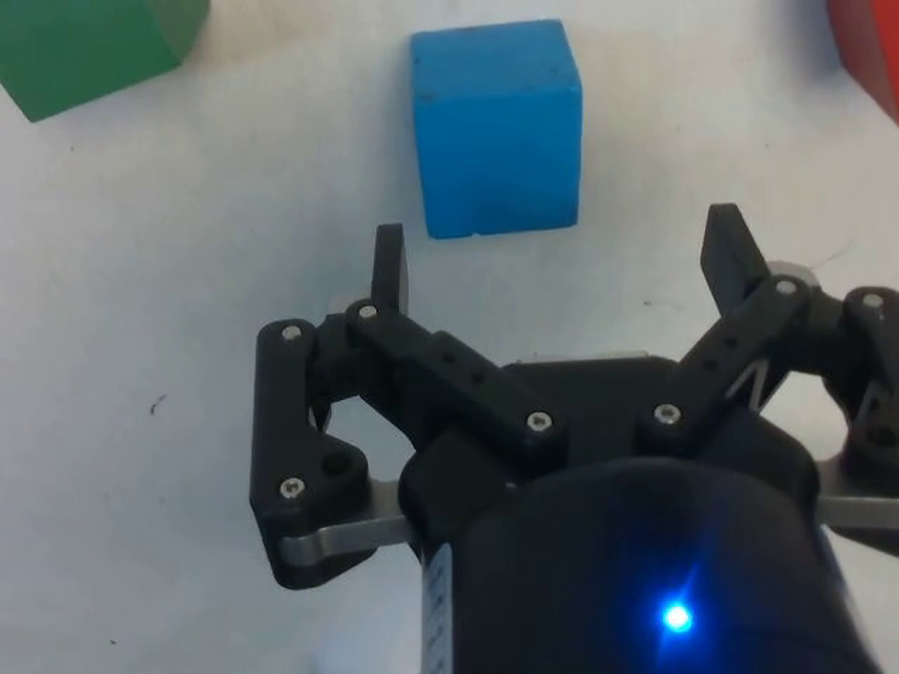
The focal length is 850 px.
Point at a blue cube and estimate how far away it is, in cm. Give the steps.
Position in the image: (497, 127)
Endpoints: (490, 26), (509, 231)
Size in the image = √((509 − 490)² + (231 − 26)²) = 206 px
Real size ≈ 6.7 cm
Depth = focal length × real size ÷ size in the image = 850 × 6.7 ÷ 206 = 27.6 cm
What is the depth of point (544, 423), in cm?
13.6
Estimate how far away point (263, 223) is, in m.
0.330
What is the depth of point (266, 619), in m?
0.516
